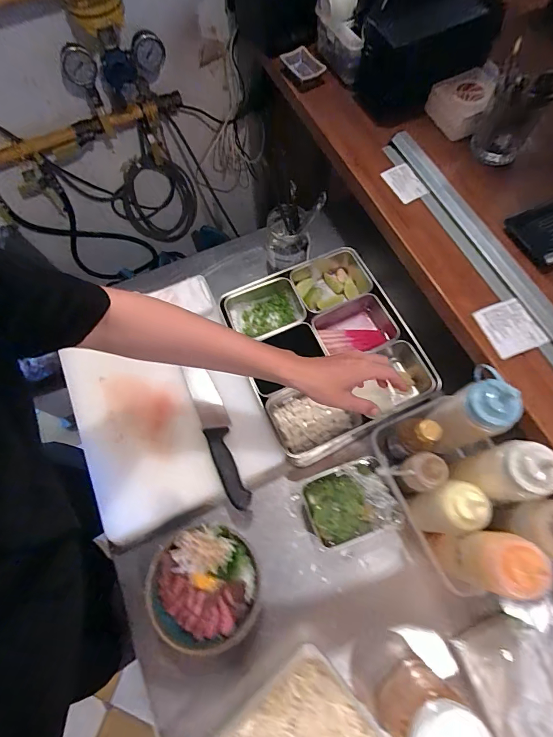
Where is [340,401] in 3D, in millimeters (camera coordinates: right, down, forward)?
(84, 43, 500)

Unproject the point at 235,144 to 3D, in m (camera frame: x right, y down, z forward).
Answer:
(-0.126, -0.696, 1.180)

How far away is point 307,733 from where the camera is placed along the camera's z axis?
47.5cm

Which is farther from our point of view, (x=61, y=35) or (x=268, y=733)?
(x=61, y=35)

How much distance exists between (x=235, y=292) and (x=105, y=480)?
15.86 inches

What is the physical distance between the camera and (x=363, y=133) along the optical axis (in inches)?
28.85

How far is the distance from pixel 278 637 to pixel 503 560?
0.358 meters

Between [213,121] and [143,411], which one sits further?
[213,121]

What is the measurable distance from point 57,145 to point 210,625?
107.8cm

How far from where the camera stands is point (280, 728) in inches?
18.73

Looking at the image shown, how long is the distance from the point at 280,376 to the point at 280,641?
0.413 metres

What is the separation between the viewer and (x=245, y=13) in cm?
83.5

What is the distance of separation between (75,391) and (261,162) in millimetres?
927

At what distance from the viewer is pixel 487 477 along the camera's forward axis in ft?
1.546

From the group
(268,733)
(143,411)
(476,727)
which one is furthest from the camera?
(143,411)

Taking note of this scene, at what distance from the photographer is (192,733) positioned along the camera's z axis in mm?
524

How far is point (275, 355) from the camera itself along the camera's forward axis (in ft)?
1.610

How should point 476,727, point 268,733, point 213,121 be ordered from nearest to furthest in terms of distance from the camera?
1. point 476,727
2. point 268,733
3. point 213,121

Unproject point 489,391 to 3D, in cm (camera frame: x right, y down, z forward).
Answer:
(25.6, 2.8, 45.7)

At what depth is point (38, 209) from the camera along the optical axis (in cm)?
111.9

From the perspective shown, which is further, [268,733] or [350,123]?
[350,123]

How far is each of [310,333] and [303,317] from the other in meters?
0.032

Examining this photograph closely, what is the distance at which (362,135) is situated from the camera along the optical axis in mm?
734
